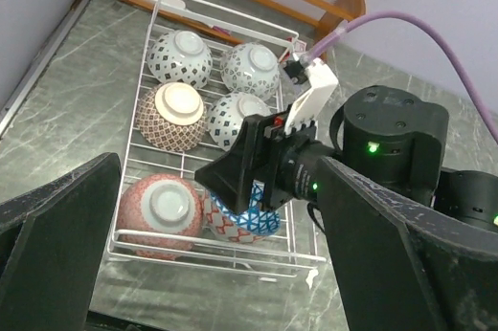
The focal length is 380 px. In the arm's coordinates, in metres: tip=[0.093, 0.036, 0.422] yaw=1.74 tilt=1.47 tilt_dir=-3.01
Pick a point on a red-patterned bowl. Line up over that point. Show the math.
Red-patterned bowl: pixel (162, 204)
Going straight down, the gripper lands at: (107, 301)
Offset right in the image ≈ 0.037 m
Offset up in the image ≈ 0.100 m
Image right, in the arm's axes = (cos(yaw), sin(yaw)) = (cos(1.74), sin(1.74)) = (-0.168, 0.986)
Image up, in the arm's axes = (-sin(yaw), cos(yaw)) = (-0.986, -0.168)
Move = offset right * image right + offset up * image up = 0.037 * (-0.168, 0.986) + 0.100 * (-0.986, -0.168) = (-0.105, 0.020) m
Goal = tip + move = (0.093, 0.036) + (-0.105, 0.020) = (-0.012, 0.056) m
Distance to move = sqrt((-0.105)^2 + 0.020^2) = 0.107 m
Lined up before moving (within 0.02 m)? 0.107 >= 0.02, so no
